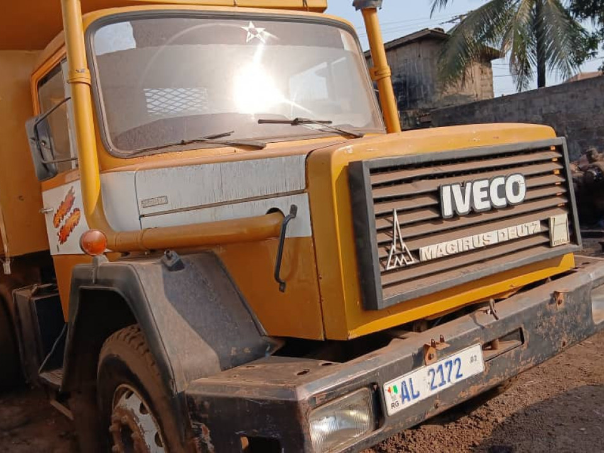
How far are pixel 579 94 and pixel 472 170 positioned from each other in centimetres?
1100

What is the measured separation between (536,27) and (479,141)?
1581cm

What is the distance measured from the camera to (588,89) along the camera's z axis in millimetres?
12234

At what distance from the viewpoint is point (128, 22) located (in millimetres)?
3211

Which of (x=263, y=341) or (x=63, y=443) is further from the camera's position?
(x=63, y=443)

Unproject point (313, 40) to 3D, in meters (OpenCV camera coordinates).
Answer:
(0.07, -1.09, 3.70)

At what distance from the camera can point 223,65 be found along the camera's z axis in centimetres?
326

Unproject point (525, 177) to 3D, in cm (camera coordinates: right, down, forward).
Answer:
(102, -23, 295)

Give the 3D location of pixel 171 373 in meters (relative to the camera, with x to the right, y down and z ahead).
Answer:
(-0.48, 0.54, 2.29)

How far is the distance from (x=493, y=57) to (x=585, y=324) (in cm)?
1954

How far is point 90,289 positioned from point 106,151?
706 millimetres

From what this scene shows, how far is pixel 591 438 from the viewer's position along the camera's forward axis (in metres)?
3.33

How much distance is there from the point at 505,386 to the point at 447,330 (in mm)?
1483

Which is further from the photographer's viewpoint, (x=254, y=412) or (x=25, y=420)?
(x=25, y=420)

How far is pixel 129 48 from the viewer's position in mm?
3186

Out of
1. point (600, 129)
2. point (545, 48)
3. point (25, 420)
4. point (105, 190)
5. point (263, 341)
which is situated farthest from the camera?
point (545, 48)

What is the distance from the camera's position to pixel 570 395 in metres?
3.91

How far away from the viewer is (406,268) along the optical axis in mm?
2476

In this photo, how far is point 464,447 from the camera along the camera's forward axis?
339cm

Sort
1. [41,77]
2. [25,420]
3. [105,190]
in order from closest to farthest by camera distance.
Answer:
[105,190] → [41,77] → [25,420]

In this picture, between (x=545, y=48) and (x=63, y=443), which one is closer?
(x=63, y=443)

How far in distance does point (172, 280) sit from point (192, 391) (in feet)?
1.53

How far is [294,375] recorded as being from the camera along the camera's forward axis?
223 cm
